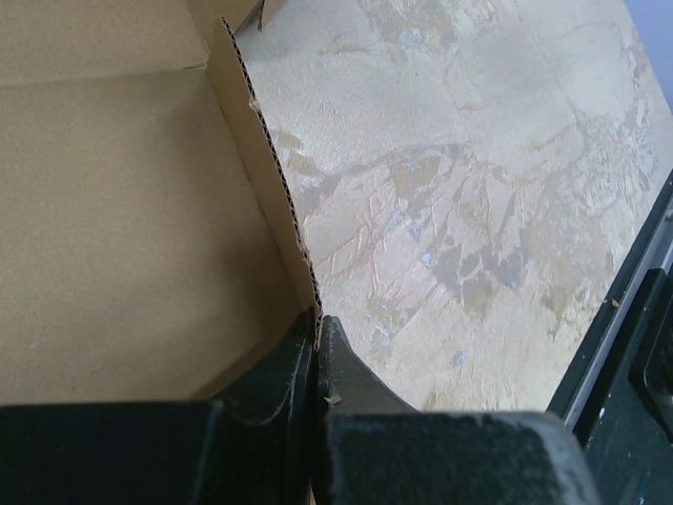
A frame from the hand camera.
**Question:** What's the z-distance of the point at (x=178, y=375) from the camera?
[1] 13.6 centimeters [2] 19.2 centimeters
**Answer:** [1]

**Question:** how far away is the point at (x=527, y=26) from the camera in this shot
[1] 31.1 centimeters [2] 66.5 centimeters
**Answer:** [1]

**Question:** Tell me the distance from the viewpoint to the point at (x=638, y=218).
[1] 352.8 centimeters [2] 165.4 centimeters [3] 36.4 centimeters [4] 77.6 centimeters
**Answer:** [3]

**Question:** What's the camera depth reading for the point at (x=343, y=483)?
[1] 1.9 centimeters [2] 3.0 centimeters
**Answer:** [2]

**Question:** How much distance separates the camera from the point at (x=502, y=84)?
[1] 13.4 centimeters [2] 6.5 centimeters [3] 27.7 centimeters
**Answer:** [3]

